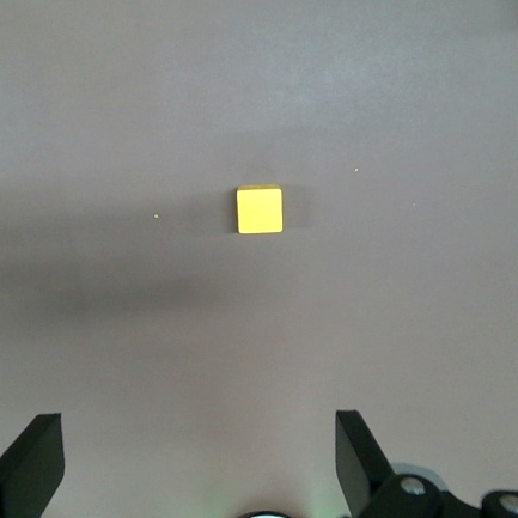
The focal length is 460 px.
(1) Sighting down the gripper, is the block within 0.05 m of that line?
1) Yes
2) No
Solution: 2
(2) What's the distance to the block from the camera position?
1) 0.519 m
2) 0.729 m
Solution: 1
